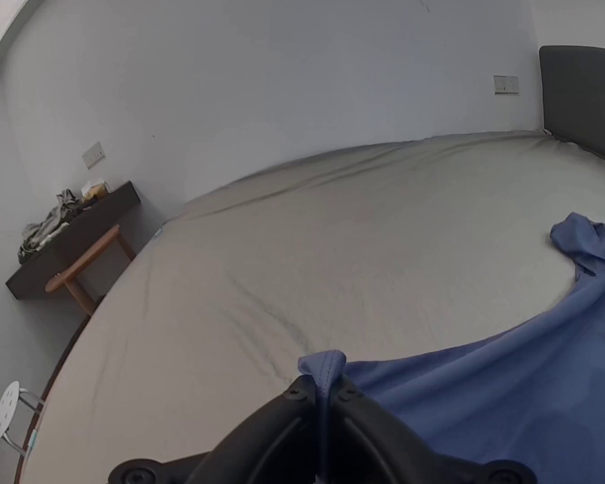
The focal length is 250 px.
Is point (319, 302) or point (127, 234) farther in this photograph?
point (127, 234)

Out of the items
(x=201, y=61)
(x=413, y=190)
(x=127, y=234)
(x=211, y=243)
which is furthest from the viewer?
(x=127, y=234)

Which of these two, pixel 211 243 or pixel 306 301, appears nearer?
pixel 306 301

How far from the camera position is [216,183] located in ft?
3.979

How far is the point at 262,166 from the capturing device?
1.167 m

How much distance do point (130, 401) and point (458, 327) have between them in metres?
0.510

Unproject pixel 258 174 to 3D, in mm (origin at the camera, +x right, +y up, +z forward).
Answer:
(-207, 317, 1162)

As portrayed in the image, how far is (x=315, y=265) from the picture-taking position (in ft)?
1.526

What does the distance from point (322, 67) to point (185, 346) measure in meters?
1.102

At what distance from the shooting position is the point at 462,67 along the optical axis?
0.850m

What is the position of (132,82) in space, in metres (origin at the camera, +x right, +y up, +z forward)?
(-0.838, 0.796, 0.922)

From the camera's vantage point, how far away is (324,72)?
3.077 feet

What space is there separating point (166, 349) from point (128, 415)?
0.455ft

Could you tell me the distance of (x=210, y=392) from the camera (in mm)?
292

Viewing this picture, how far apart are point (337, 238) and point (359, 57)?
88.4cm

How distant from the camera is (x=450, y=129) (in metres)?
1.015

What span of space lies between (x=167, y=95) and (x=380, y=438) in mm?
1360

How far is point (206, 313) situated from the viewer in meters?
0.438

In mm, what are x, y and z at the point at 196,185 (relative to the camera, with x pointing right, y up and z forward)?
(-537, 293, 1217)

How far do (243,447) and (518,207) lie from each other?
0.637 m

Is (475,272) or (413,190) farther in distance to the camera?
(413,190)

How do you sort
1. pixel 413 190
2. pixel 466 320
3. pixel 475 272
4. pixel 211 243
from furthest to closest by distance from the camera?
1. pixel 211 243
2. pixel 413 190
3. pixel 475 272
4. pixel 466 320

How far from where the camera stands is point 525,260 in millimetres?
308
